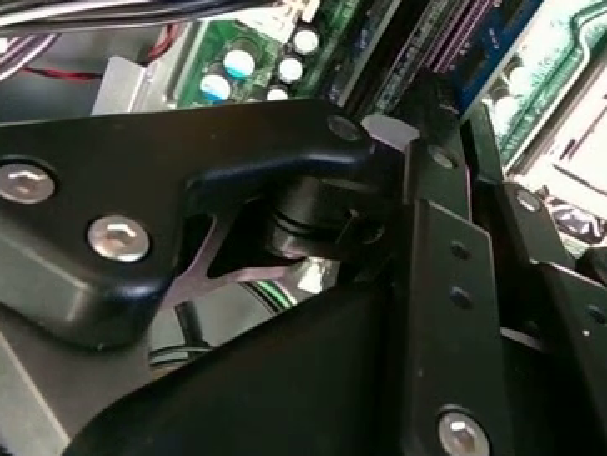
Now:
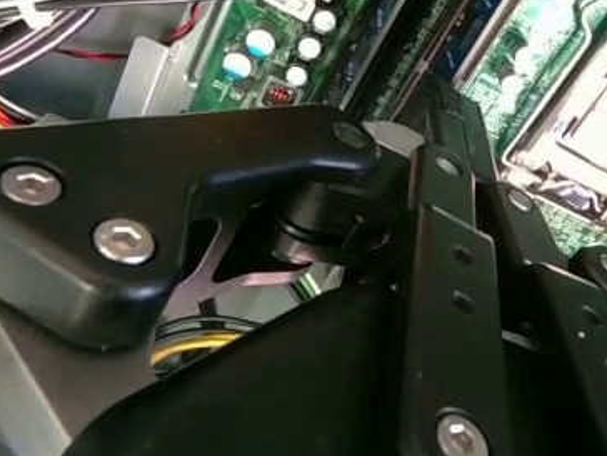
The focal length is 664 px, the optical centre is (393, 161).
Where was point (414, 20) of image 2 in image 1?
[401, 40]
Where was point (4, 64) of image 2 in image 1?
out of view
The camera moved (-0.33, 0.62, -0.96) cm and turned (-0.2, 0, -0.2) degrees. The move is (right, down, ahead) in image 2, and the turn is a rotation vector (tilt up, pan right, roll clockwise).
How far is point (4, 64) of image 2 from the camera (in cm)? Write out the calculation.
In image 1: out of view, so can't triangulate
Depth ≈ 13.4 cm
